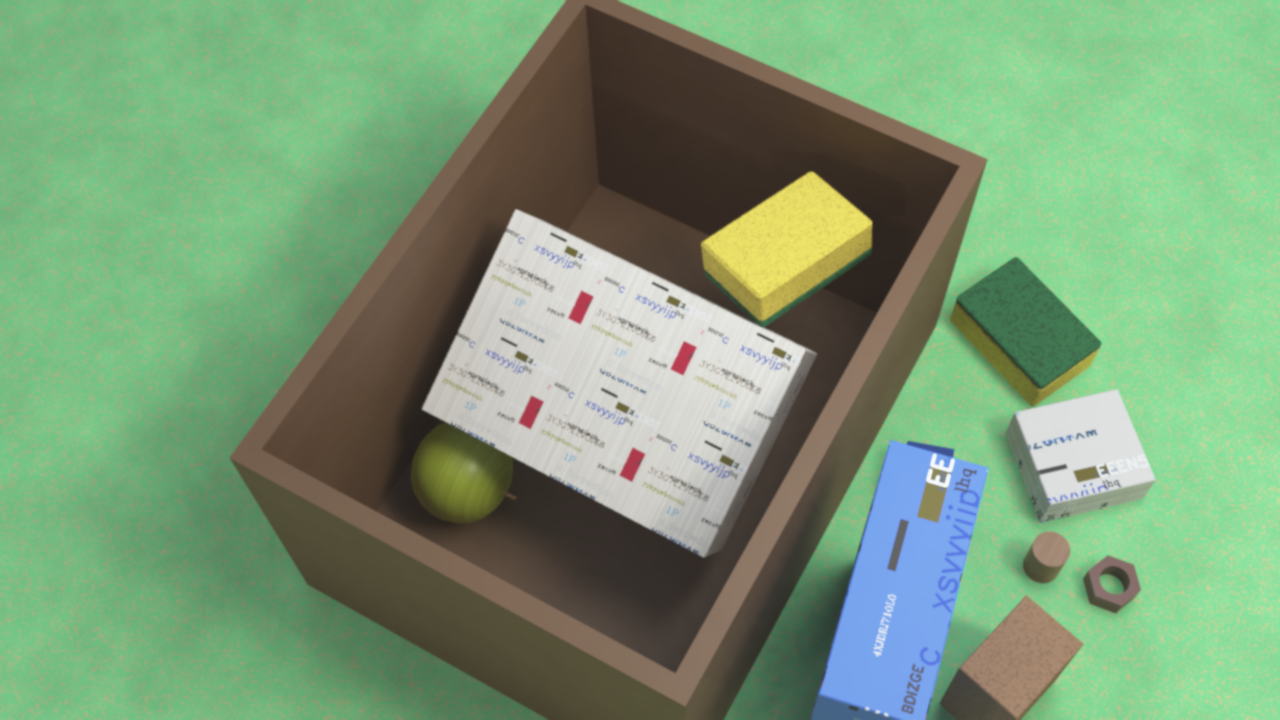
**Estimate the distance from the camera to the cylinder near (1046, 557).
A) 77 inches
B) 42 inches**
B) 42 inches

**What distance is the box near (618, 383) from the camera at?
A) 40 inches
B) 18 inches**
A) 40 inches

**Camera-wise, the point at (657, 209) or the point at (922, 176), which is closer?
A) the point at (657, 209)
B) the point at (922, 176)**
B) the point at (922, 176)

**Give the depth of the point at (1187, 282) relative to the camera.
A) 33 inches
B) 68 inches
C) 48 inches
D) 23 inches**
C) 48 inches

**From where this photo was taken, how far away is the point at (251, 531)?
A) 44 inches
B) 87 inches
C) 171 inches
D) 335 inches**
A) 44 inches

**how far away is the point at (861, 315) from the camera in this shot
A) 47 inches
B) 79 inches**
A) 47 inches

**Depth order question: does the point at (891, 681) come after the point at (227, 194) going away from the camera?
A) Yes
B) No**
B) No

